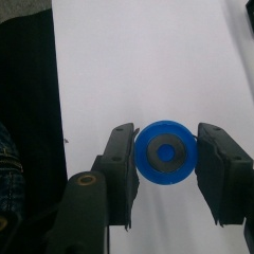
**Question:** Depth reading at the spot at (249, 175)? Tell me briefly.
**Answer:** 7cm.

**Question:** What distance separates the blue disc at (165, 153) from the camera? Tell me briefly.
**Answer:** 9cm.

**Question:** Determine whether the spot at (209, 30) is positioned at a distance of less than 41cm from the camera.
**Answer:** Yes.

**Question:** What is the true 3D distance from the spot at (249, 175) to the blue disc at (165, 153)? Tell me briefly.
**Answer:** Somewhere around 3cm.

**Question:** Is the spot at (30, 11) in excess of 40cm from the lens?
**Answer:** Yes.

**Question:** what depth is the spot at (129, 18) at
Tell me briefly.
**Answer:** 17cm from the camera.

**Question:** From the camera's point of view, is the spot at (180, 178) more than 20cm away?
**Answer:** No.

